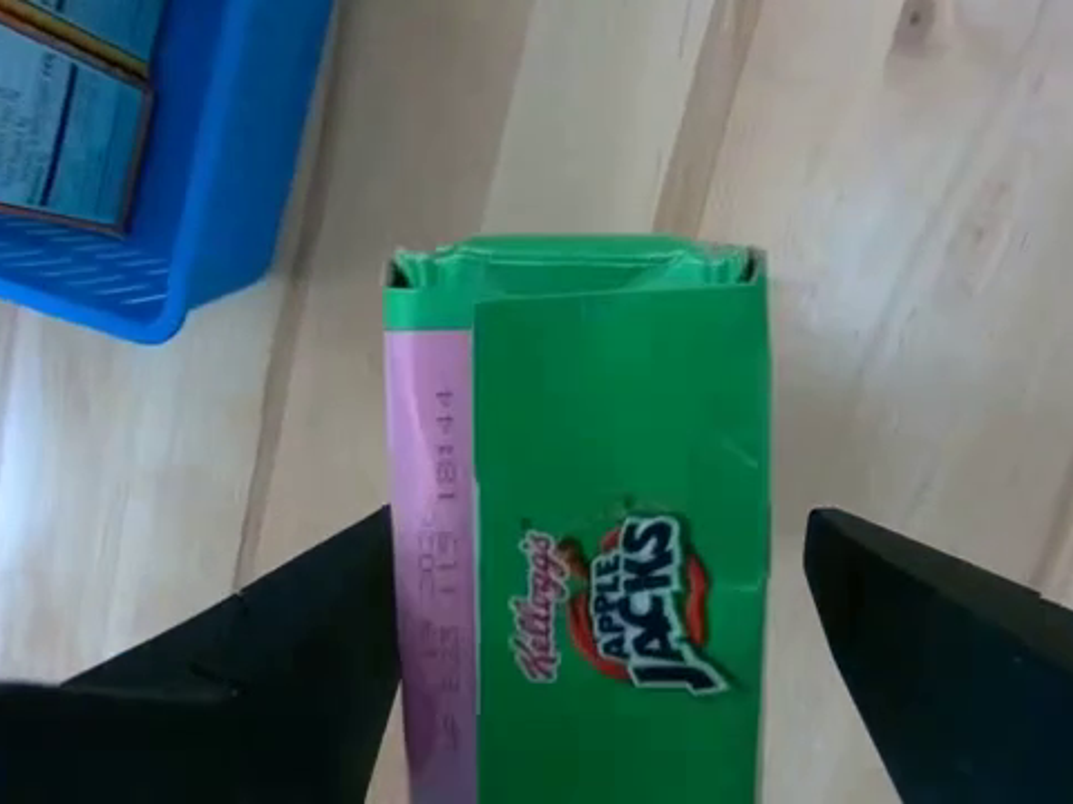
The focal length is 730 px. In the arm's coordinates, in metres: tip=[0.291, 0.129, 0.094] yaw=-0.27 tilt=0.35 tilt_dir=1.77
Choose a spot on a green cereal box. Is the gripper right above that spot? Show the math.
Green cereal box: at (577, 557)
Going straight down, the gripper lands at: (616, 534)
Offset right in the picture ≈ 0.000 m
Offset up in the picture ≈ 0.005 m, ignoring height (the point only appears below the landing spot because of the viewpoint)
Picture right, in the arm's axes = (cos(yaw), sin(yaw)) = (cos(-0.27), sin(-0.27)) = (0.964, -0.267)
Picture up, in the arm's axes = (-sin(yaw), cos(yaw)) = (0.267, 0.964)
Move = offset right × picture right + offset up × picture up = 0.000 × (0.964, -0.267) + 0.005 × (0.267, 0.964) = (0.001, 0.005) m
Target = tip + move = (0.291, 0.129) + (0.001, 0.005) = (0.292, 0.134) m
Distance to move = √(0.001² + 0.005²) = 0.005 m
Lined up (within 0.02 m)? 0.005 < 0.02, so yes
